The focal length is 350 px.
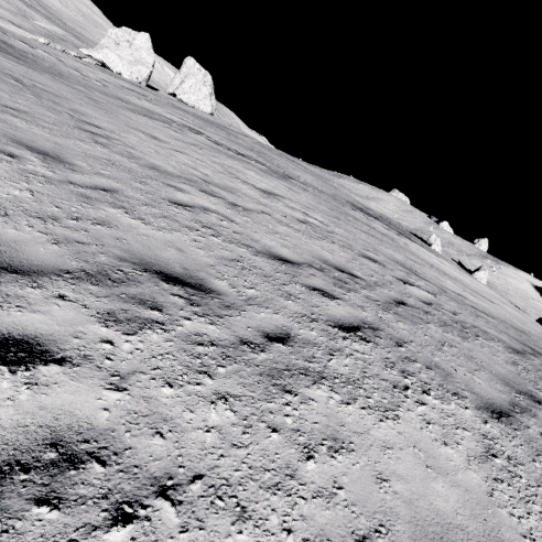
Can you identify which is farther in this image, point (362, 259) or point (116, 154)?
point (362, 259)

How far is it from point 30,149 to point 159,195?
212 centimetres

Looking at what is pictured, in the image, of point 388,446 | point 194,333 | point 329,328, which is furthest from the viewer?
point 329,328

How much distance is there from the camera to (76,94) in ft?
43.9

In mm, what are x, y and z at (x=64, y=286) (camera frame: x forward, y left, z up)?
(3439, 1929, -168)

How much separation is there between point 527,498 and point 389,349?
2147mm

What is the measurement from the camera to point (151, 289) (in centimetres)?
395

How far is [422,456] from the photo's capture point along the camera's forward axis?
3.04m

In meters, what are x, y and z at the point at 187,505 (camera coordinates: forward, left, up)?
(2.01, 0.49, -1.39)

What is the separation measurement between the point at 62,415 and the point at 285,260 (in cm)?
478

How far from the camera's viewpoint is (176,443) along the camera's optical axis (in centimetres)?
235

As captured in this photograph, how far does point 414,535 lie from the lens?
2.30 m

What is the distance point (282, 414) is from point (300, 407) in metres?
0.23

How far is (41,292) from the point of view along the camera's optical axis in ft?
10.7

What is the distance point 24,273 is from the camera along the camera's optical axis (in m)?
3.41

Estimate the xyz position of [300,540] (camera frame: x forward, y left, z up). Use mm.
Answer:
(2023, -181, -1658)

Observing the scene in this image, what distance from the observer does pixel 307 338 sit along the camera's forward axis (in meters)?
4.19

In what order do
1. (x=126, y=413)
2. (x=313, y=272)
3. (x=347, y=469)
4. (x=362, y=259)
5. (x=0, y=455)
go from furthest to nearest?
(x=362, y=259)
(x=313, y=272)
(x=347, y=469)
(x=126, y=413)
(x=0, y=455)

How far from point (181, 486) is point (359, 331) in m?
3.40

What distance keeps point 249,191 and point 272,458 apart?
9.20m

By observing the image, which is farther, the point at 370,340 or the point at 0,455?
the point at 370,340

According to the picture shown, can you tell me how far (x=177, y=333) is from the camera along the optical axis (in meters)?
3.41

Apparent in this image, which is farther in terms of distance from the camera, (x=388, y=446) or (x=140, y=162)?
(x=140, y=162)
